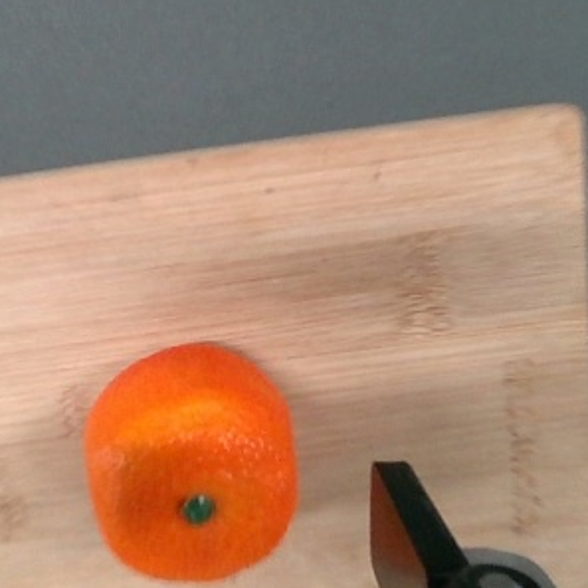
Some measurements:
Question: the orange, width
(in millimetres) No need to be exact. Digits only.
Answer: 60

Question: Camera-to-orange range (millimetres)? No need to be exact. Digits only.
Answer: 216

